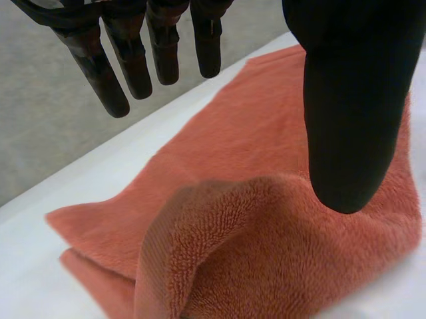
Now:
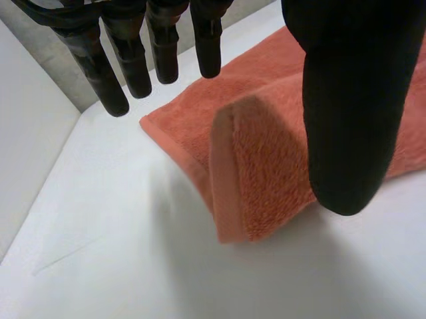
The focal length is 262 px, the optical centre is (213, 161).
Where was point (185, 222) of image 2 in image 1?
out of view
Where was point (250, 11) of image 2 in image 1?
[158, 106]
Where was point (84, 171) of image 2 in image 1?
out of view
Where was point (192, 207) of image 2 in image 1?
out of view
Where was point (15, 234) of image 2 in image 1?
out of view
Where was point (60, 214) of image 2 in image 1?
out of view
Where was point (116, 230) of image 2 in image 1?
out of view
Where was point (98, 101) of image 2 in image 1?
[6, 202]
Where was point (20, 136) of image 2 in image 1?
out of view
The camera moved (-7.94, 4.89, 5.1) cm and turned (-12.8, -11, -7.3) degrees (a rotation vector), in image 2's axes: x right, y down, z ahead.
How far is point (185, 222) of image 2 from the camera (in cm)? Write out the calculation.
Same point in image 1: out of view, so can't triangulate
Depth by eye ≈ 19.4 cm
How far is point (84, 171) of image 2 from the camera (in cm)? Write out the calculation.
Same point in image 1: out of view, so can't triangulate
Depth by eye ≈ 36.6 cm
